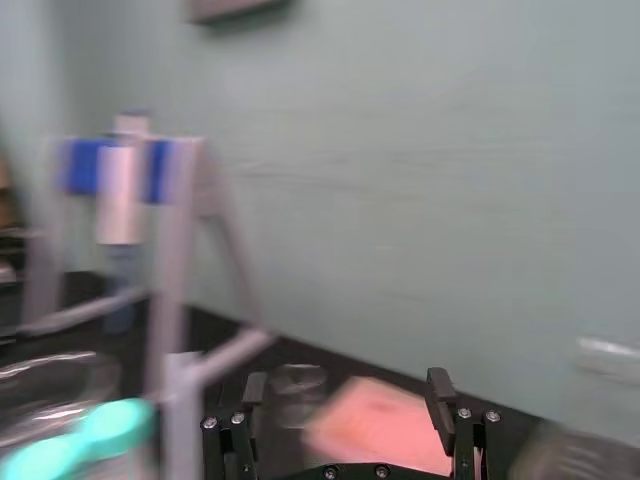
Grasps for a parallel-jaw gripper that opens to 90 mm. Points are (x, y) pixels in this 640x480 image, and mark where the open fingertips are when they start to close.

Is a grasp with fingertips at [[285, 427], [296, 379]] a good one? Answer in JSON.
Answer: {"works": true}

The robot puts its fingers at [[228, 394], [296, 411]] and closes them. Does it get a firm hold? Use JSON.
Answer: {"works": false, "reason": "finger_hits_object"}

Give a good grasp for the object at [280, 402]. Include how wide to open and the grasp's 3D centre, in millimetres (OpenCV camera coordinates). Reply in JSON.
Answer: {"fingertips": [[262, 404], [321, 398]], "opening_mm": 59, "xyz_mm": [-32, 154, 391]}

